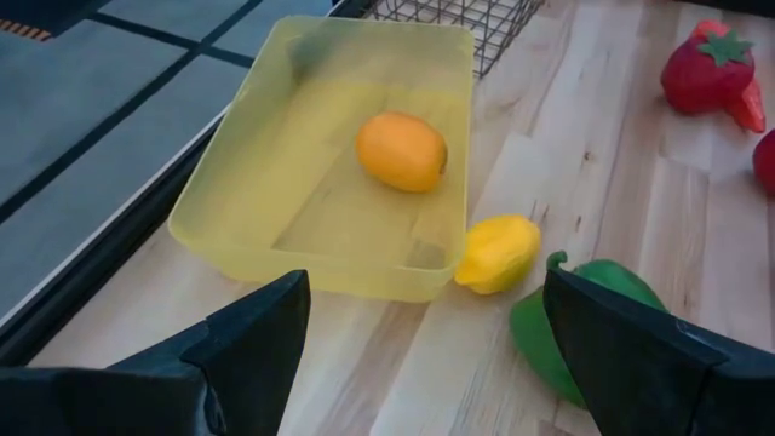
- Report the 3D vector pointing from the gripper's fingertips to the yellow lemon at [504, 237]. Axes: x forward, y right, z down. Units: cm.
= (15.1, 6.5, -0.9)
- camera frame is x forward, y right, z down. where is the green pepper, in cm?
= (22.0, 11.9, 2.8)
